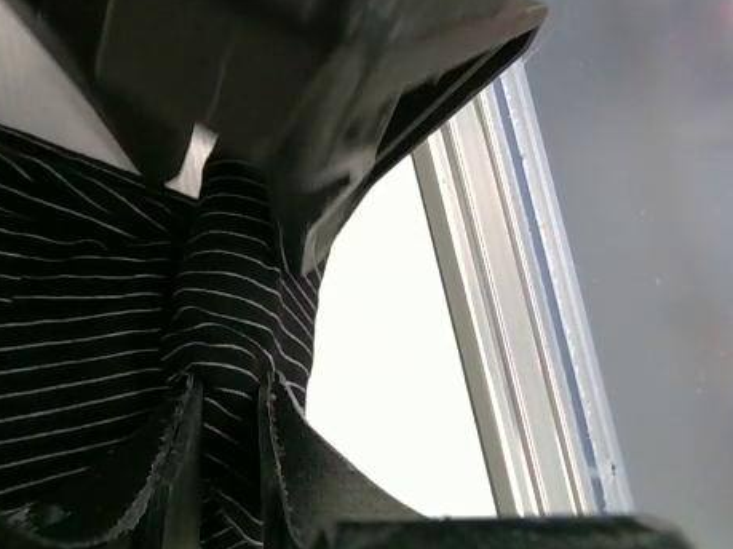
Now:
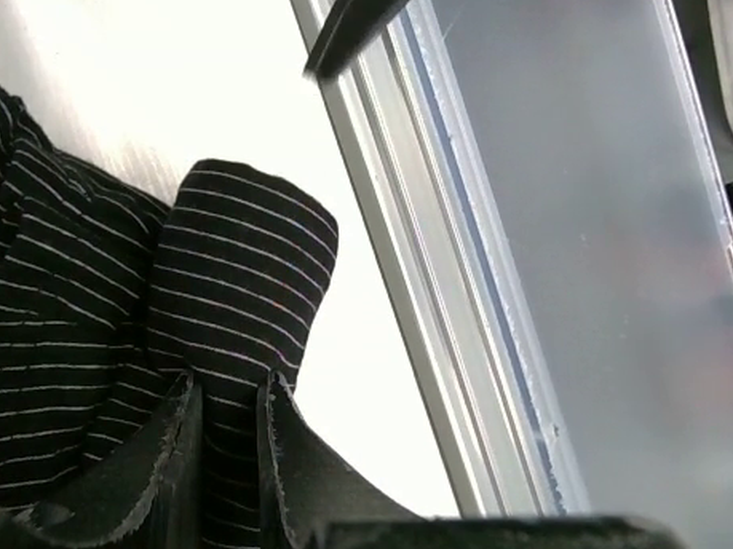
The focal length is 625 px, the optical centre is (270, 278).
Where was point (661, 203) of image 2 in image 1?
out of view
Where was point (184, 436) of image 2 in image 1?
on the gripper
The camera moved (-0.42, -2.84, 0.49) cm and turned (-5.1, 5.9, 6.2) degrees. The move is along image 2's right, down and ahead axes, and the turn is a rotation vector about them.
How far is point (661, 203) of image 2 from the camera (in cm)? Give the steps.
Match in image 1: out of view, so can't triangulate
Depth ~ 49.9 cm
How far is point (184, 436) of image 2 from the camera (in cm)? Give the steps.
Match in image 1: it moves with the camera, so can't triangulate
Depth ~ 10.5 cm
